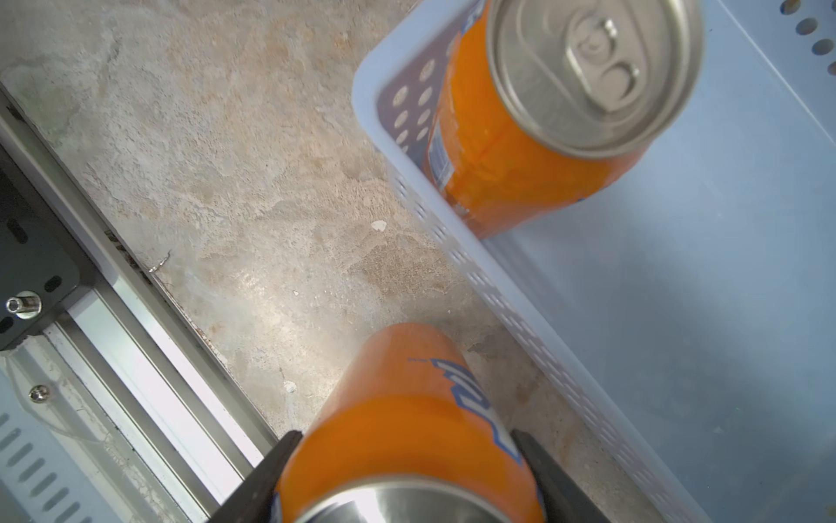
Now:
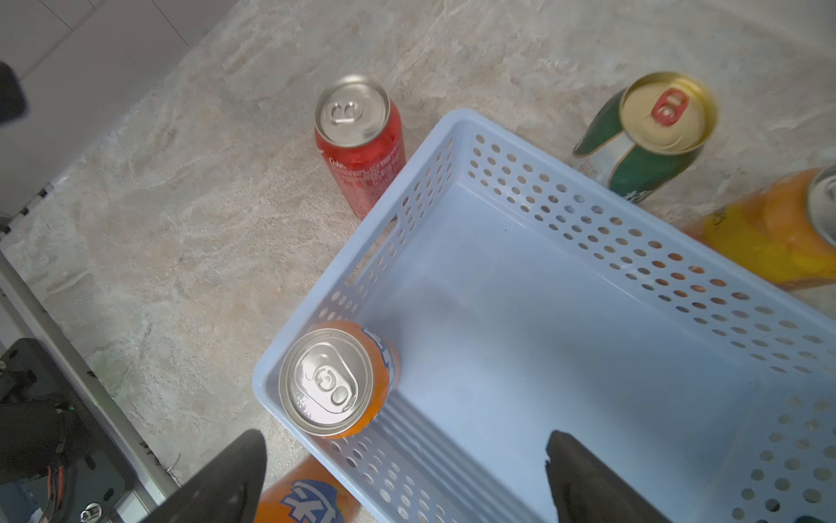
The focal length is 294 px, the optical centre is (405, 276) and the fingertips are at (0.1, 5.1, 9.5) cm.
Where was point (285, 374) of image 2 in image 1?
[492, 12]
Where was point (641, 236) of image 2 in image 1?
out of view
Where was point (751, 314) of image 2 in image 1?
out of view
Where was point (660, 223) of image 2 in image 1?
out of view
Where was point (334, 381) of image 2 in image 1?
[610, 47]
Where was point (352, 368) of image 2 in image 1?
[651, 36]
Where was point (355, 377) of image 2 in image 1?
[653, 52]
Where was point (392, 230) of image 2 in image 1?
out of view
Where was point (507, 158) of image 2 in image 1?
out of view
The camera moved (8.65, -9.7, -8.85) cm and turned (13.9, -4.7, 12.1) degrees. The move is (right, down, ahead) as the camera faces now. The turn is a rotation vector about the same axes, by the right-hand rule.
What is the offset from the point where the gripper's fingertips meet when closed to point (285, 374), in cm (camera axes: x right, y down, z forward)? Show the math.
Match in image 1: (492, 12)
Lens distortion: small
Without the rotation = (492, 12) rotated by (-13.9, 4.7, -12.1) degrees = (459, 104)
Parallax in y = 104 - 374 = -270 px
Pixels from centre = 104 - 276 = -172 px
Depth = (focal length * move down - pixels from centre * move ahead) / parallax = (294 * (-9.7) - (-172) * (-8.85)) / (-270) = (-2851.8 - 1522.2) / (-270) = -4374 / (-270) = 16.2 cm
Right of the camera ~ -6.6 cm
Down from the camera ~ 5.0 cm
Offset = (right, down, depth) - fingertips = (-6.6, 5.0, 16.2) - (0.1, 5.1, 9.5) = (-6.7, -0.1, 6.7) cm
Would the fingertips close on that exact spot? no
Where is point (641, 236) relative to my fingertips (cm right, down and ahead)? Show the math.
Match in image 1: out of view, so can't triangulate
Depth by eye ~ 21.2 cm
Right of the camera = (x - centre x) * depth / focal length = (641 - 405) * 21.2 / 294 = 17.0 cm
Down from the camera = (y - centre y) * depth / focal length = (236 - 276) * 21.2 / 294 = -2.9 cm
Offset = (right, down, depth) - fingertips = (17.0, -2.9, 21.2) - (0.1, 5.1, 9.5) = (16.9, -8.0, 11.7) cm
Would the fingertips close on that exact spot? no
